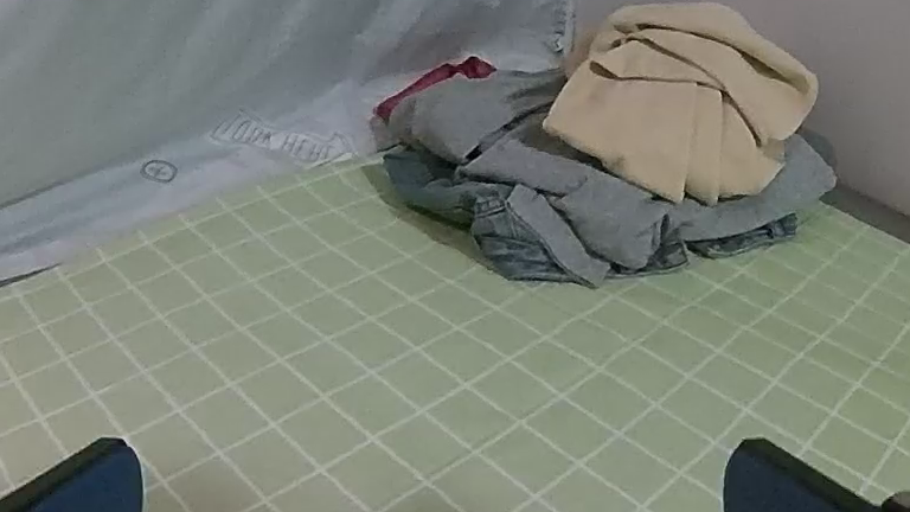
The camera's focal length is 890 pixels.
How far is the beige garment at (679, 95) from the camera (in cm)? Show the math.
Real size ≈ 19.0 cm
Edge pixels: (591, 41), (782, 158)
Size in the image = √((782 - 591)² + (158 - 41)²) = 224 px
Depth = focal length × real size / size in the image = 890 × 19.0 / 224 = 75.5 cm
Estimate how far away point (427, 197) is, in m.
0.71
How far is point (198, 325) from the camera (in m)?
0.59
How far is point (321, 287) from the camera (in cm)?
64.1
